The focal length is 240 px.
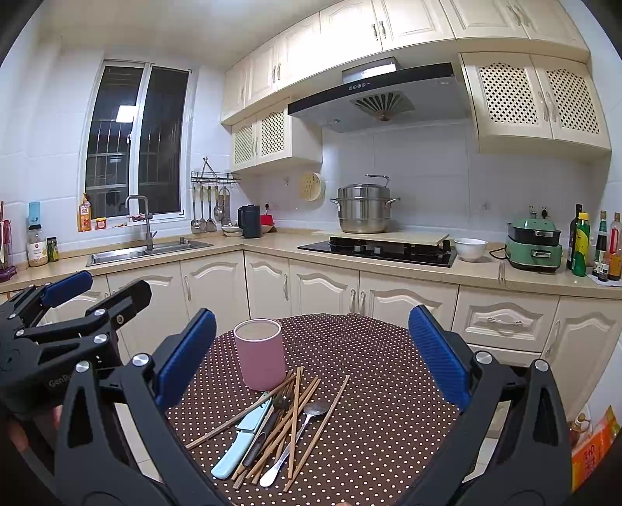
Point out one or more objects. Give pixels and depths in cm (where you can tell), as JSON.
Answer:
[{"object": "metal spoon", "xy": [314, 409], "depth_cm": 30.1}, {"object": "brown polka-dot cloth", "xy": [373, 362], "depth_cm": 42.6}, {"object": "pink cylindrical cup", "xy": [260, 354], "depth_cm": 34.6}, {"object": "pale blue knife", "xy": [240, 444]}]

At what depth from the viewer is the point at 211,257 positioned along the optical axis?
1.266 m

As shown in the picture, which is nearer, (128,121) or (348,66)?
(348,66)

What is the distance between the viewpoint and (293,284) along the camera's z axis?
3.879 ft

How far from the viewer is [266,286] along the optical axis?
4.339 ft

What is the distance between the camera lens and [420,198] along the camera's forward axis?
1.267 metres

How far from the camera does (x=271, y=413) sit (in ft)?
0.944

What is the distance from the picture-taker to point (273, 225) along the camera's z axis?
2.036 meters

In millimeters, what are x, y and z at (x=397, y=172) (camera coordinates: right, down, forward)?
(506, -416, 1337)

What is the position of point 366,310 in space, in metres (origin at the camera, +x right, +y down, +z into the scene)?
(0.219, 0.274, 0.935)

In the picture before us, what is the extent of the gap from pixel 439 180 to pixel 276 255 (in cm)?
98.5

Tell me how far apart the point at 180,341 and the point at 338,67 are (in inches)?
53.19

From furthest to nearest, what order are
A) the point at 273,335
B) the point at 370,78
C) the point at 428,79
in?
the point at 370,78 > the point at 428,79 > the point at 273,335

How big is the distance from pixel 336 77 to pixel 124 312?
4.685 feet

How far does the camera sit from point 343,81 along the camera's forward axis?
1.085 metres

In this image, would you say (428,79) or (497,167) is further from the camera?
(497,167)

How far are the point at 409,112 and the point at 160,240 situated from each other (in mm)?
1824

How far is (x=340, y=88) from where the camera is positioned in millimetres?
952
